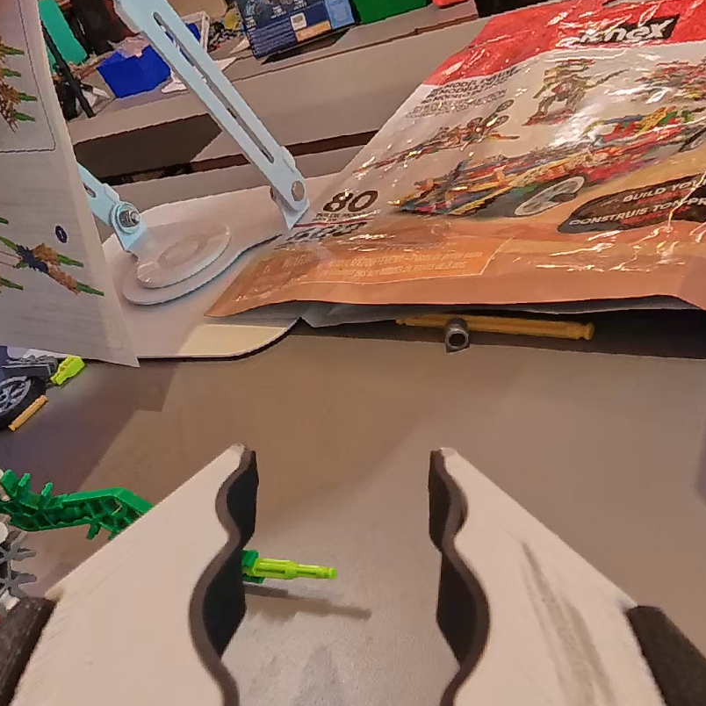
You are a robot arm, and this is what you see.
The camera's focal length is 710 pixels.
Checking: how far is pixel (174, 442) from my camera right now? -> Pixel (174, 442) appears at a camera distance of 12.4 in.
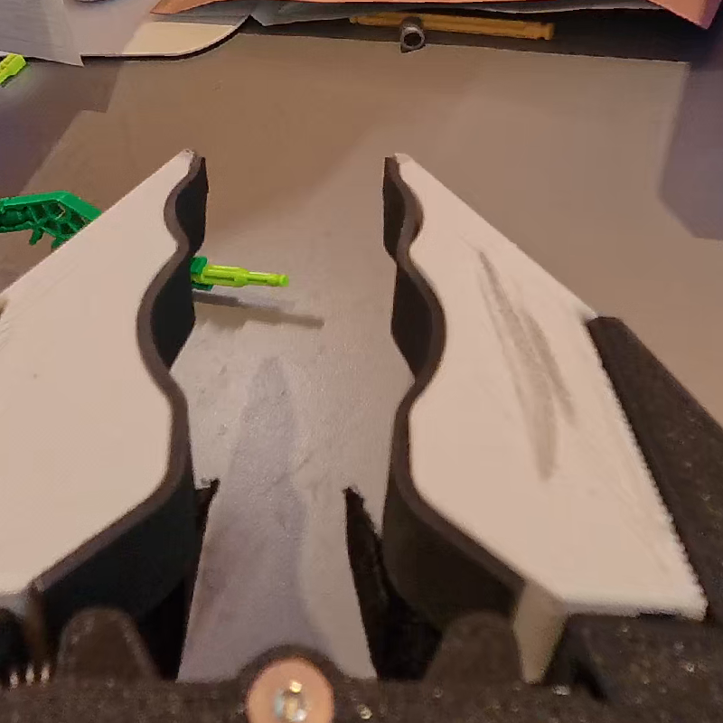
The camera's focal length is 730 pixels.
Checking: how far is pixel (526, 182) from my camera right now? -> Pixel (526, 182) appears at a camera distance of 8.6 in.
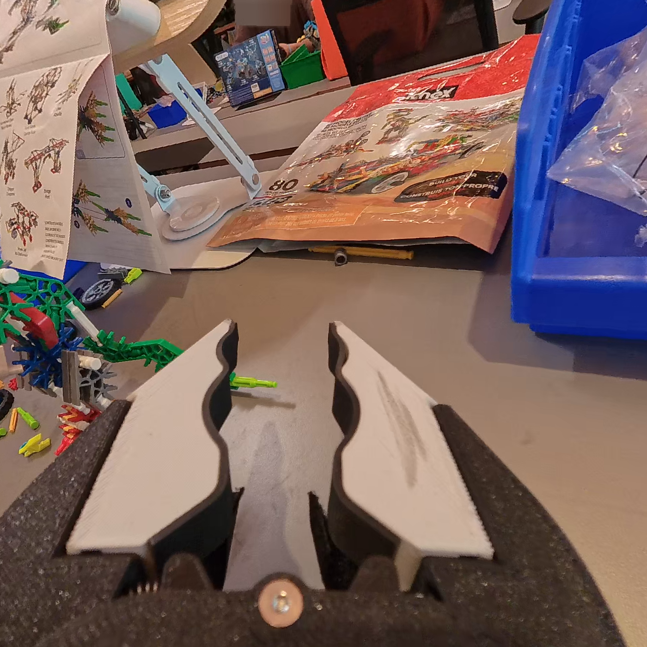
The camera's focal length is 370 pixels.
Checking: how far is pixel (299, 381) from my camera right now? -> Pixel (299, 381) appears at a camera distance of 8.7 in.
